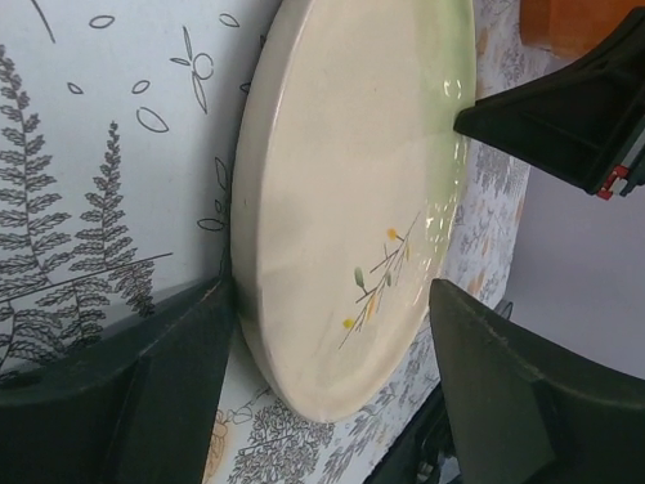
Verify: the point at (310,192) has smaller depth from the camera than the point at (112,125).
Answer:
No.
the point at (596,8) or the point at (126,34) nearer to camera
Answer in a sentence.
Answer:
Looking at the point at (596,8) and the point at (126,34), the camera sits closer to the point at (126,34).
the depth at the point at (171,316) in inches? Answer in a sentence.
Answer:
The estimated depth of the point at (171,316) from the camera is 4.3 in.
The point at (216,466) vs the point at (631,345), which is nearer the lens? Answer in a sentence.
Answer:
Comparing the point at (216,466) and the point at (631,345), the smaller distance from the camera belongs to the point at (216,466).
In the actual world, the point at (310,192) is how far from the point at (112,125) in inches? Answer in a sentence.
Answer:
Between the point at (310,192) and the point at (112,125), the distance is 3.2 in.
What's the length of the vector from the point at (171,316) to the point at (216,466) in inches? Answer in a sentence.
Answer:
The distance of the point at (171,316) from the point at (216,466) is about 3.4 in.
